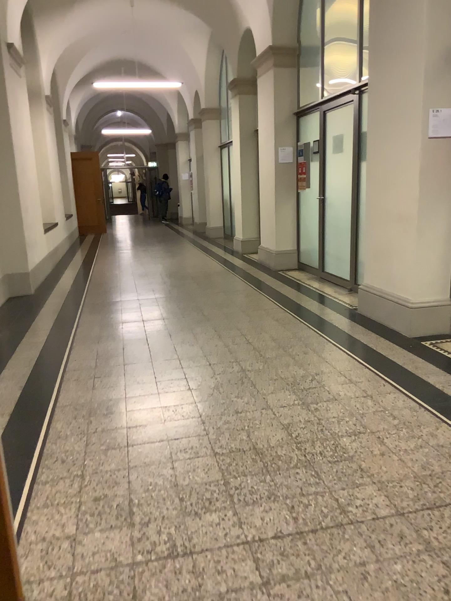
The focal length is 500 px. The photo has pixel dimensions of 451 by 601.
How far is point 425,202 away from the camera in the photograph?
3.70 metres

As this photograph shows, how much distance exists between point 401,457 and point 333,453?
30cm

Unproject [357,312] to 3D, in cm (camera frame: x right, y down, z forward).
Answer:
(125, 17, 472)

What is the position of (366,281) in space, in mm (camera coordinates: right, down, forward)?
(1354, -116, 4754)

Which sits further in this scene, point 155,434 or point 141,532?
point 155,434

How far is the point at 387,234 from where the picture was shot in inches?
167

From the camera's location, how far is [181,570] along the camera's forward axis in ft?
5.40

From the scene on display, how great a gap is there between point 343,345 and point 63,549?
2.60 m

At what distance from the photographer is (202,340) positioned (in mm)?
4113

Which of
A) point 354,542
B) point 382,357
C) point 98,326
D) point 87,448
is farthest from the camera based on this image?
point 98,326

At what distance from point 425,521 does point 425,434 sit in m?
0.68

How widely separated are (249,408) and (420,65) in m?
2.73

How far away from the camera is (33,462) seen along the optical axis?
233 centimetres

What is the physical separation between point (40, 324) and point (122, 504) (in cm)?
316

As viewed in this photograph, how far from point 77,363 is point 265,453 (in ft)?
6.01

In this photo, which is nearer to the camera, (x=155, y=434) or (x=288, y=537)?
(x=288, y=537)

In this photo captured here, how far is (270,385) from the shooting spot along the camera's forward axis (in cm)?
315

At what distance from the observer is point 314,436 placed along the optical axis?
247 centimetres

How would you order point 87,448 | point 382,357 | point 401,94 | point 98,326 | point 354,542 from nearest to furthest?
point 354,542, point 87,448, point 382,357, point 401,94, point 98,326

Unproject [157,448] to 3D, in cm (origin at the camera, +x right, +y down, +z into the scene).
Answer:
(-33, 75, 242)

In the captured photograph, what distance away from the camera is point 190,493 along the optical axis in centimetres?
206

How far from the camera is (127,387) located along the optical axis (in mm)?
3188

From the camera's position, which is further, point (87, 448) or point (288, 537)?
point (87, 448)
